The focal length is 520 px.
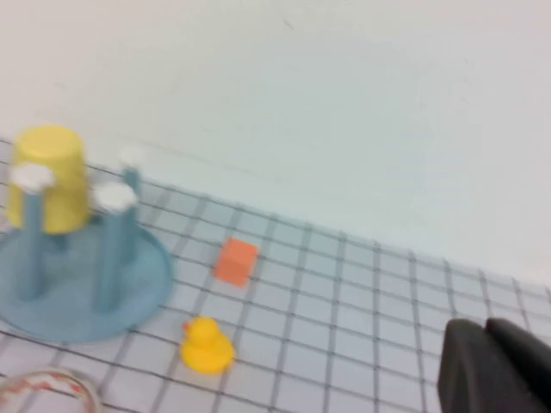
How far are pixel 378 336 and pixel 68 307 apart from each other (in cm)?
31.5

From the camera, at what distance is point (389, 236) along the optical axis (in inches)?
26.73

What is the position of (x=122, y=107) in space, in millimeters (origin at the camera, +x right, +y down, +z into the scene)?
(-176, -128, 632)

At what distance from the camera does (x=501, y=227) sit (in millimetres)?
647

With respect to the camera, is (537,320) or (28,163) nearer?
(28,163)

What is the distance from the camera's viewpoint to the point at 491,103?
1.840 ft

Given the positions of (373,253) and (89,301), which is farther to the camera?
(373,253)

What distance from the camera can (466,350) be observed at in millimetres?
97

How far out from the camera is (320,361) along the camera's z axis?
512 mm

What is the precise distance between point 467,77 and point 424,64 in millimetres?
47

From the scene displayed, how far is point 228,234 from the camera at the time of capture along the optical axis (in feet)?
2.09

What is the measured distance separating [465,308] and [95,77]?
515 mm

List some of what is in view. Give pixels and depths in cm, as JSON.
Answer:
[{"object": "cup", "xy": [69, 194], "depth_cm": 47.4}]

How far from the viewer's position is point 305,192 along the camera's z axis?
0.66 m

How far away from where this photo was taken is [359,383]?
50.2 cm

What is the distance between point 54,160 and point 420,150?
1.285ft

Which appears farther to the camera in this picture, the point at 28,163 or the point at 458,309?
the point at 458,309

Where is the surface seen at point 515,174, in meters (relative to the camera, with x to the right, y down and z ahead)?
(0.283, -0.044, 0.603)
